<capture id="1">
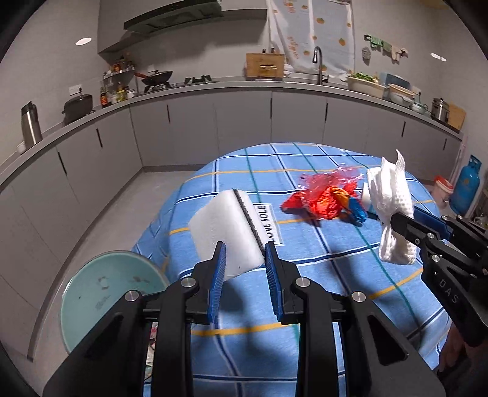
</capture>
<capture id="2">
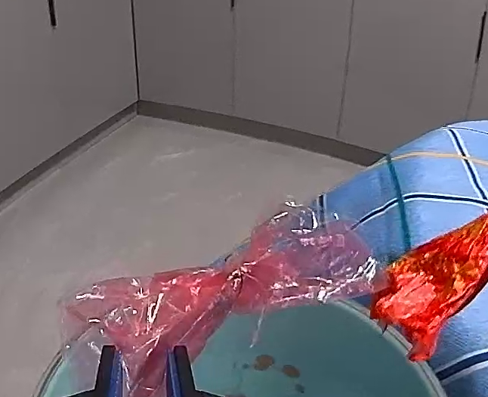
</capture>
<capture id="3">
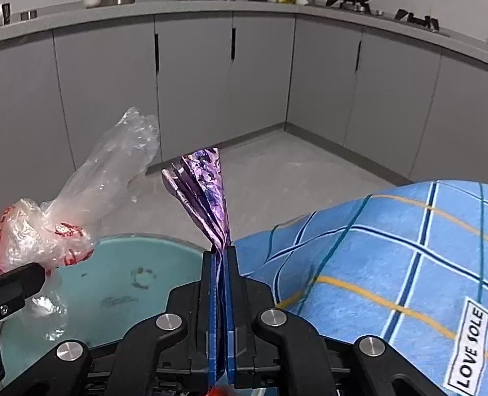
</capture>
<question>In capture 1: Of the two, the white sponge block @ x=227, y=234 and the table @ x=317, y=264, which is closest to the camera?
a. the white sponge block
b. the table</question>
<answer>a. the white sponge block</answer>
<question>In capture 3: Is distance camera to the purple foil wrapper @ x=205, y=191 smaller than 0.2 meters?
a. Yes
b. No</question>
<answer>a. Yes</answer>
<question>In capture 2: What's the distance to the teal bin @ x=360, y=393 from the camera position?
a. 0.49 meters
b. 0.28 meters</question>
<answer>b. 0.28 meters</answer>
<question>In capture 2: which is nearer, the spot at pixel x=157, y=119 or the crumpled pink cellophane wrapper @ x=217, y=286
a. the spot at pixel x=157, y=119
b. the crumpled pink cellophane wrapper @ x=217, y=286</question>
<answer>b. the crumpled pink cellophane wrapper @ x=217, y=286</answer>
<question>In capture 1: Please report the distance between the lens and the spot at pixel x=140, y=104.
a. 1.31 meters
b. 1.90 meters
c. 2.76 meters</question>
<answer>a. 1.31 meters</answer>
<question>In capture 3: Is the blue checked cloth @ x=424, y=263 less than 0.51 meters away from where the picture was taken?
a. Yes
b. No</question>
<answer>a. Yes</answer>
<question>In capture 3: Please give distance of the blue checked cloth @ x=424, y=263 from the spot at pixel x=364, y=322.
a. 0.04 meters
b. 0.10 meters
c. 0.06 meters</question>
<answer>b. 0.10 meters</answer>
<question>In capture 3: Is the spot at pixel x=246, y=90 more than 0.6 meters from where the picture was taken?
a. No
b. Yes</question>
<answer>b. Yes</answer>
